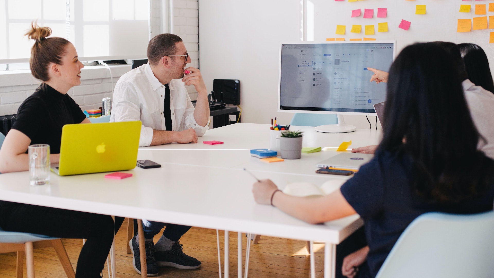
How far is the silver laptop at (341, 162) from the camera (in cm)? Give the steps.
Edges: (316, 165), (373, 155)
Actual span ≈ 20.9 cm
Span in pixels = √((373 - 316)² + (165 - 155)²) = 58 px
Focal length ≈ 470 px
Depth = focal length × actual span / span in pixels = 470 × 20.9 / 58 = 169.4 cm
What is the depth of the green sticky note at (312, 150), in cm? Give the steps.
Edges: (301, 150), (321, 150)
Actual span ≈ 8.4 cm
Span in pixels = 321 - 301 = 20 px
Depth = focal length × actual span / span in pixels = 470 × 8.4 / 20 = 197.4 cm
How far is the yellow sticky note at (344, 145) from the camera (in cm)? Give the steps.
Edges: (336, 150), (351, 140)
Actual span ≈ 7.8 cm
Span in pixels = √((351 - 336)² + (150 - 140)²) = 18 px
Depth = focal length × actual span / span in pixels = 470 × 7.8 / 18 = 203.7 cm
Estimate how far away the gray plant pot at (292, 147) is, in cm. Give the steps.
Edges: (279, 147), (302, 147)
Actual span ≈ 8.7 cm
Span in pixels = 302 - 279 = 23 px
Depth = focal length × actual span / span in pixels = 470 × 8.7 / 23 = 177.8 cm
